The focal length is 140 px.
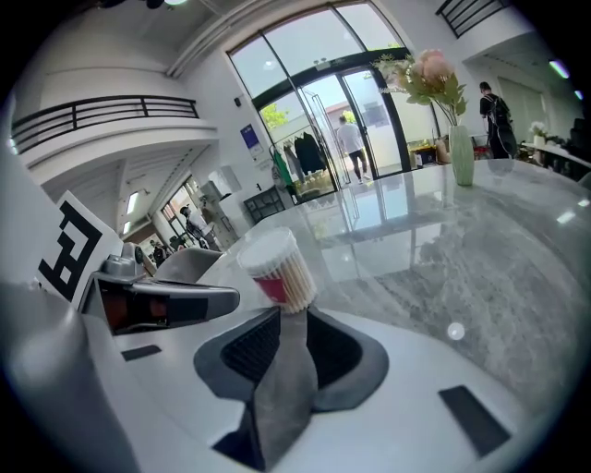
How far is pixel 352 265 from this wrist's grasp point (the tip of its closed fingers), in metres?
0.10

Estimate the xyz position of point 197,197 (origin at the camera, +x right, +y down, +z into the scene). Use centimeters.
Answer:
(-247.1, -110.6, 303.0)

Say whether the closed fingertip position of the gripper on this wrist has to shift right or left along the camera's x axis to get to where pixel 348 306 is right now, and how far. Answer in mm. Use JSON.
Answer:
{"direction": "right", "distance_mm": 57}

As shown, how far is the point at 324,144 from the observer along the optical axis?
2.45 meters

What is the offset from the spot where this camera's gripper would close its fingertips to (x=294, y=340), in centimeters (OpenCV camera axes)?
(0.6, 3.7, 0.4)

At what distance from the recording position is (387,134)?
199.4 cm

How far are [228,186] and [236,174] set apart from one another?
1.231ft

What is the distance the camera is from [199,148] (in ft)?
8.61

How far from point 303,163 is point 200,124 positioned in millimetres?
2304

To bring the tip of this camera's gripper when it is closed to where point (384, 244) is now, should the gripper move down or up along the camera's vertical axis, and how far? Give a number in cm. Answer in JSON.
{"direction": "up", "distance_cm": 4.8}

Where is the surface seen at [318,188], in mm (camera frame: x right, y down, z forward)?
(535, -1189, 3057)

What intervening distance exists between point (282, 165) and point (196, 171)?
2.52 m

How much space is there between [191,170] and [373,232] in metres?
4.56

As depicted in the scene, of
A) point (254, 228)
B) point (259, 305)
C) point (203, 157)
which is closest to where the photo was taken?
point (259, 305)

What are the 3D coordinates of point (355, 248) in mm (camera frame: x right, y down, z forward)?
(85, 10, 185)

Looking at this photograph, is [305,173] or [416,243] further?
[305,173]

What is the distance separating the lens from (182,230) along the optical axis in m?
4.26

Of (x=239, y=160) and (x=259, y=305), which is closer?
(x=259, y=305)

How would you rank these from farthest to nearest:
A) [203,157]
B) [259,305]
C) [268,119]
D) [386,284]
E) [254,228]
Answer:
1. [203,157]
2. [268,119]
3. [254,228]
4. [259,305]
5. [386,284]

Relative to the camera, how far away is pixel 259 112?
7.571ft

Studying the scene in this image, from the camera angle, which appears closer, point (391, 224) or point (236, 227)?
point (391, 224)

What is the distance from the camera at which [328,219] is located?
30.3 cm

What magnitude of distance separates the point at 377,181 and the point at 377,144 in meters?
2.77

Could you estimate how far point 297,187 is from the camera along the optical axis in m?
3.03

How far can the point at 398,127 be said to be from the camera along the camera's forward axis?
1836 millimetres

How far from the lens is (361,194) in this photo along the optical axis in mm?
356

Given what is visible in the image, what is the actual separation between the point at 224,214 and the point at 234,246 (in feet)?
10.34
